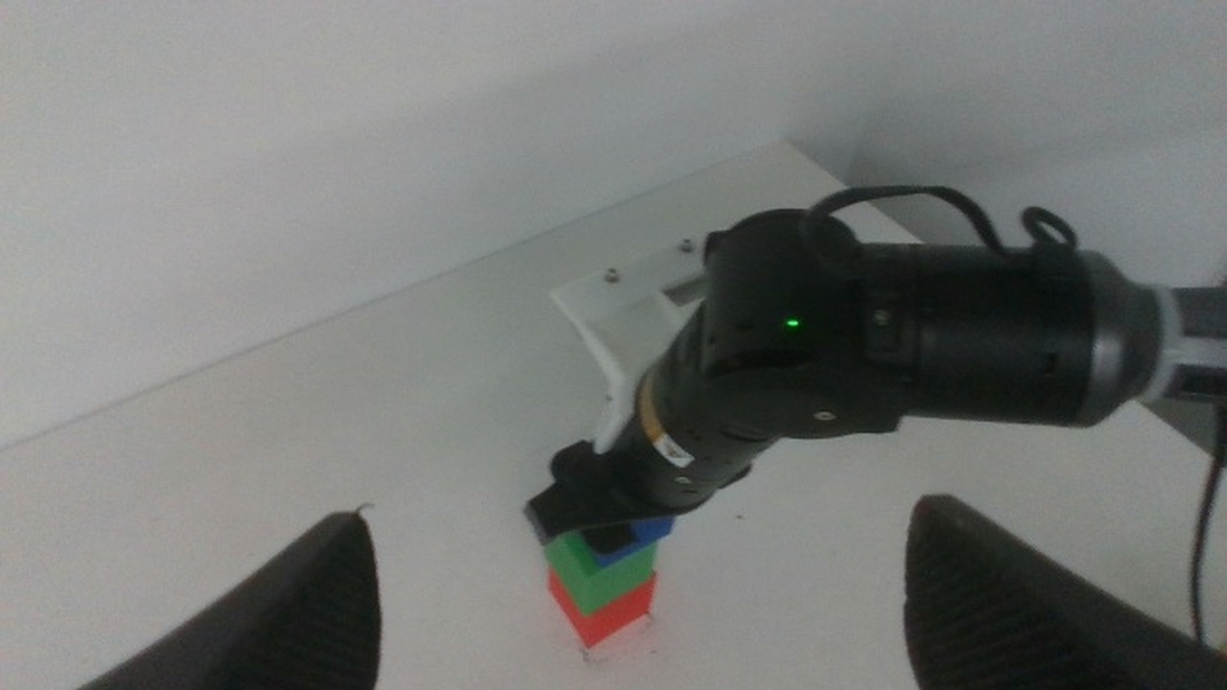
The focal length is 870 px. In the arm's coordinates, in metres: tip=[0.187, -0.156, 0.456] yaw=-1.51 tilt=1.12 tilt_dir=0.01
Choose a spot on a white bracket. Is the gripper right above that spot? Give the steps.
White bracket: pixel (618, 321)
Going straight down, the gripper lands: below the image
Error right in the image ≈ 0.014 m
Error up in the image ≈ 0.220 m
Image right, in the arm's axes = (cos(yaw), sin(yaw)) = (cos(-1.51), sin(-1.51)) = (0.061, -0.998)
Image up, in the arm's axes = (-sin(yaw), cos(yaw)) = (0.998, 0.061)
Move = error right · image right + error up · image up = 0.014 · (0.061, -0.998) + 0.220 · (0.998, 0.061) = (0.220, -0.001) m
Goal = tip + move = (0.187, -0.156) + (0.220, -0.001) = (0.407, -0.157) m
Length of the move = √(0.220² + (-0.001)²) = 0.220 m
Lined up (within 0.02 m)? 0.220 ≥ 0.02, so no
